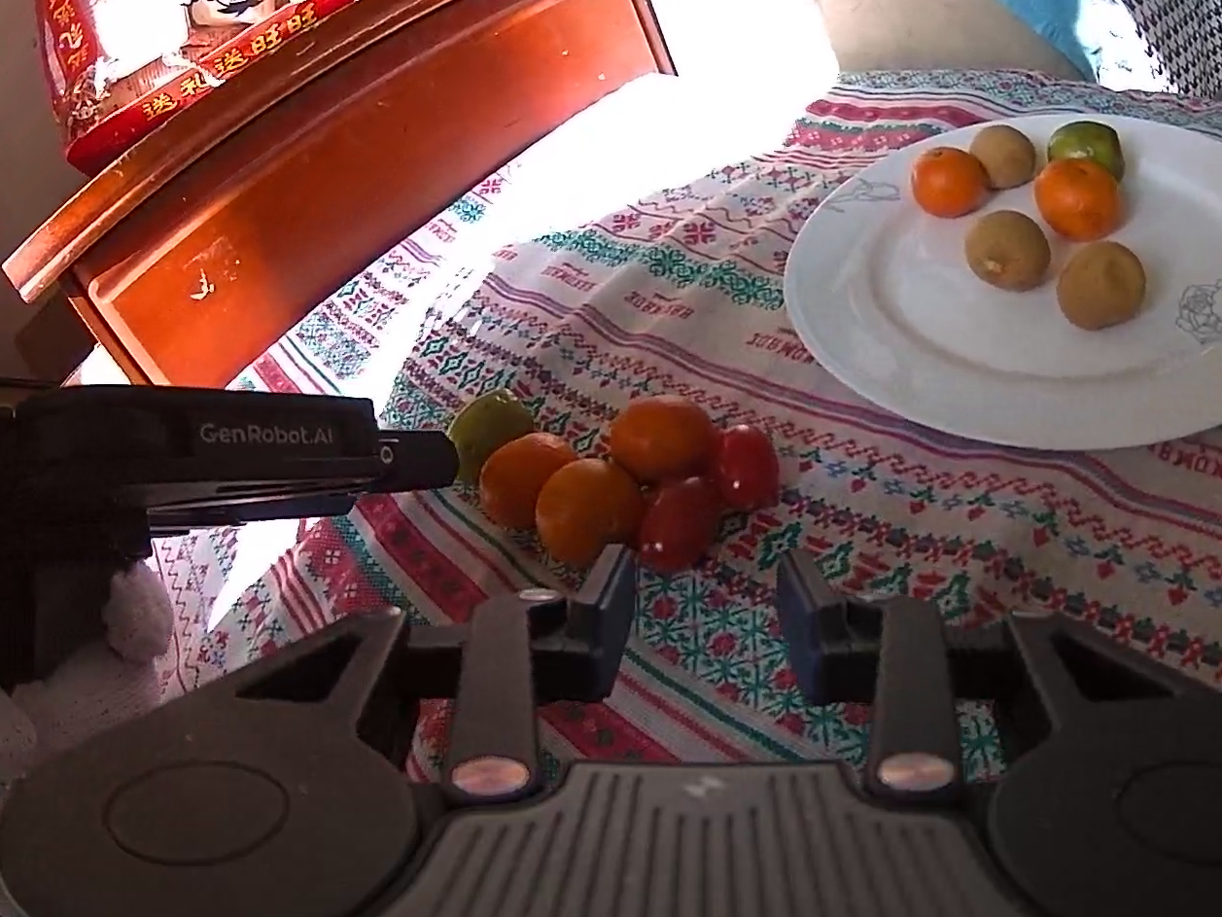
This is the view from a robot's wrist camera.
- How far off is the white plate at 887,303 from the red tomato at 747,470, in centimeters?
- About 8.5cm.
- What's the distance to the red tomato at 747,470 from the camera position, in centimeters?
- About 19.9cm.
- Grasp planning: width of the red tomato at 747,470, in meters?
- About 0.018m.
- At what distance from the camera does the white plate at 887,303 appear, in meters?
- About 0.243m.
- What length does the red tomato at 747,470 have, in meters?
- About 0.025m.
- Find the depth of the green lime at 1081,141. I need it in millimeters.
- About 241mm.
